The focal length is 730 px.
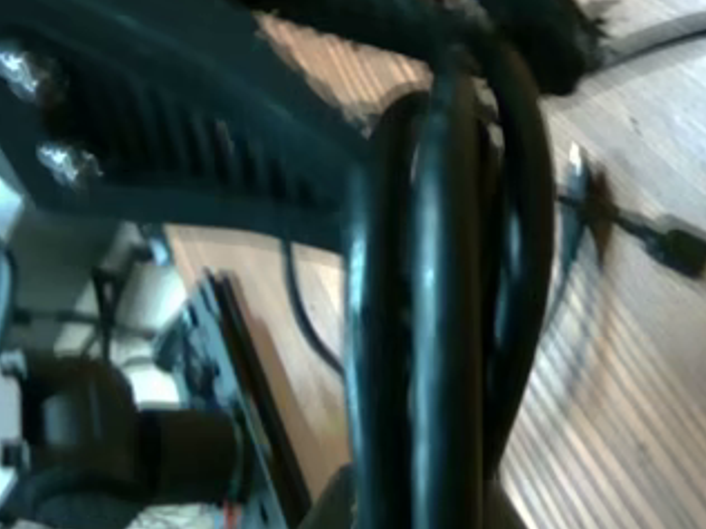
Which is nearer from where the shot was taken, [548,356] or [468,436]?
[468,436]

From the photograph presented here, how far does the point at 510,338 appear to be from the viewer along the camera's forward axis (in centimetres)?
7.5

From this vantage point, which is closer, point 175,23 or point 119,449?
point 175,23

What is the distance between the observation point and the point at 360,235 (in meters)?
0.07

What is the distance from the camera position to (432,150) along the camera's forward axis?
0.221 feet

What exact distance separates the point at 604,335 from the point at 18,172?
0.823 feet

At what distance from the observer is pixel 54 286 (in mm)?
2791

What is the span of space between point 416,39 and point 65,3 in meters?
0.07

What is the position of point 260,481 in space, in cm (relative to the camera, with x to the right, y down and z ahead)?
(-5.4, 13.0, 44.6)

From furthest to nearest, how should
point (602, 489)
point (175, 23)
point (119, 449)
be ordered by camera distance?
point (119, 449)
point (602, 489)
point (175, 23)

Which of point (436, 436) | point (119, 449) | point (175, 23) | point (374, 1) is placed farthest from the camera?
point (119, 449)

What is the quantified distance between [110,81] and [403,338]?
6.7 centimetres

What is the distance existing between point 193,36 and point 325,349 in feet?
1.26

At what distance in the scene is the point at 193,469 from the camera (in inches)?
17.00

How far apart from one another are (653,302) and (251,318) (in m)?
0.32

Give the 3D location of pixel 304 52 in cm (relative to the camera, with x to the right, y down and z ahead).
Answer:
(-3.4, -15.8, 53.9)

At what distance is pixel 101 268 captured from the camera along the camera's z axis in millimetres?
2841

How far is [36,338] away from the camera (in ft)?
9.02

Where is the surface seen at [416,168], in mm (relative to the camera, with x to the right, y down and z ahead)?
(6, -9, 68)

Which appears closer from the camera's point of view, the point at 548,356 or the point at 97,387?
the point at 548,356

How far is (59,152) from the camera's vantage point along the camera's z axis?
4.58 inches

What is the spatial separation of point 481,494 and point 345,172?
0.140 feet

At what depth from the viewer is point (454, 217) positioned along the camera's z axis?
64 mm
